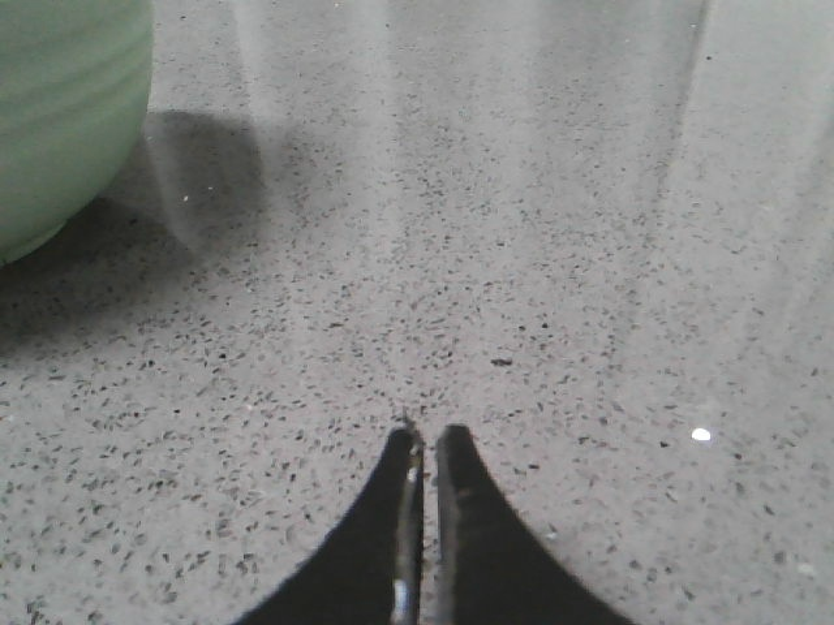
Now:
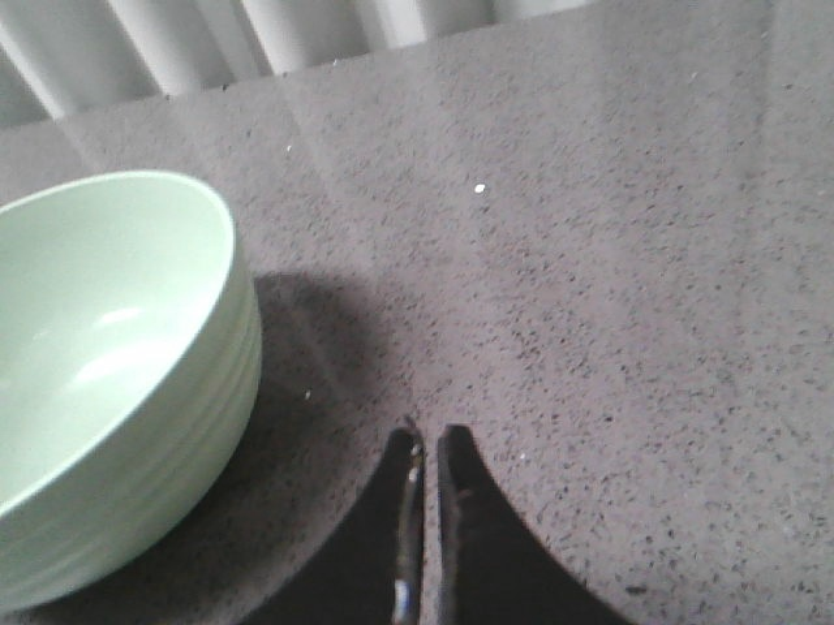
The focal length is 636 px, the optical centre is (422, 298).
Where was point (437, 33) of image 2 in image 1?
out of view
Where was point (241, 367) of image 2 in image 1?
[116, 77]
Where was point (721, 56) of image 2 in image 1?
[653, 32]
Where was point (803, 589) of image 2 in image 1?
[668, 375]
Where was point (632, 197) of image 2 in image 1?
[555, 105]
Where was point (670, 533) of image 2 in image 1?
[544, 326]
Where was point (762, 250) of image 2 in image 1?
[669, 152]
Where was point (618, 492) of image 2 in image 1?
[498, 295]
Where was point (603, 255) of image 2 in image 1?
[521, 138]
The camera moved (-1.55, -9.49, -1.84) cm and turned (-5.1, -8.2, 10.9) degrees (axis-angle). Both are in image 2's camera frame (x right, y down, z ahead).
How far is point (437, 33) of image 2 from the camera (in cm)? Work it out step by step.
Match in image 1: out of view, so can't triangulate
Depth by eye: about 55.9 cm
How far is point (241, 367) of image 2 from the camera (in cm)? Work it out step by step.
Match in image 1: (116, 77)
Lens distortion: small
Without the rotation = (116, 77) rotated by (5.1, 8.2, -10.9) degrees = (174, 80)
Disparity in y = 80 - 367 = -287 px
Pixels from centre = 80 - 298 = -218 px
Depth = (focal length * move down - pixels from centre * move ahead) / disparity = (636 * (-9.49) - (-218) * (-1.84)) / (-287) = (-6035.64 - 401.12) / (-287) = -6436.76 / (-287) = 22.4 cm
